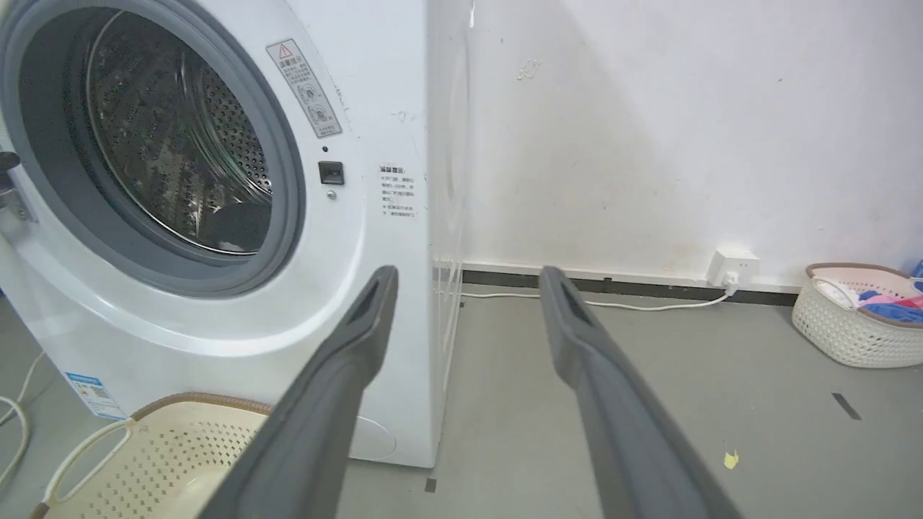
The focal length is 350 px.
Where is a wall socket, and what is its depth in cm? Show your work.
Pixel: (732, 264)
Edge pixels: (709, 266), (758, 270)
Size in the image = √((758 − 709)² + (270 − 266)²) = 49 px
True size ≈ 11.6 cm
Distance from the camera = focal length × true size / size in the image = 350 × 11.6 / 49 = 82.9 cm
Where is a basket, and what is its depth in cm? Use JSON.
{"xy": [179, 447], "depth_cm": 50.6}
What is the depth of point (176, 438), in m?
0.499
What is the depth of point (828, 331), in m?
0.763
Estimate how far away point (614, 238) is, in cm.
88.4
